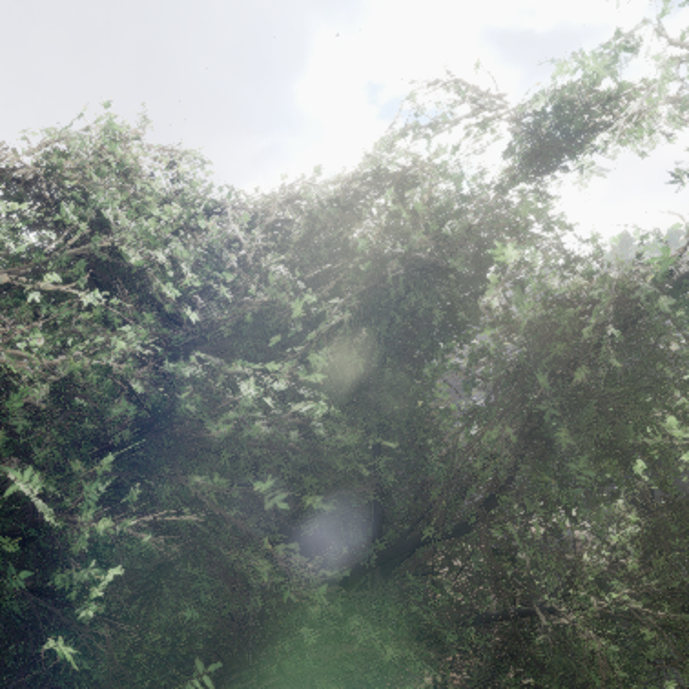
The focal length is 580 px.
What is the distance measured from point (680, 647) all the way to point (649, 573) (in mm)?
680

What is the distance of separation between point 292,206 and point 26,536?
5293 millimetres

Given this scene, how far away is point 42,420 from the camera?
5.99 ft

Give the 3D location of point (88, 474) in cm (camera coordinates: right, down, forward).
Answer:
(-78, 41, 172)

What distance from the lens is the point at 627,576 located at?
13.4 ft

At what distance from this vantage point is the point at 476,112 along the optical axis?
3935 millimetres

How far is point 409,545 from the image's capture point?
3223 mm

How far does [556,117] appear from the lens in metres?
3.40

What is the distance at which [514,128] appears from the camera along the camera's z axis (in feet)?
12.9

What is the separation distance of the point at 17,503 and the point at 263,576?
78 centimetres

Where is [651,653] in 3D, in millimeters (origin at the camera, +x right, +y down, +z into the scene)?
(1940, 1967, 3430)

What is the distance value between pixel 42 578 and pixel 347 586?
243 centimetres

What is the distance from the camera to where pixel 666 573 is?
387cm

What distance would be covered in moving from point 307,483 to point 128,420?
67cm

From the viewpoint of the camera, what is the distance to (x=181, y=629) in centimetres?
192

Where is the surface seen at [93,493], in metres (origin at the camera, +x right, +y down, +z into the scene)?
(-0.68, 0.41, 1.52)

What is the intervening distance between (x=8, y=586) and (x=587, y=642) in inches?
135

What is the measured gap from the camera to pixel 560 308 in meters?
2.00
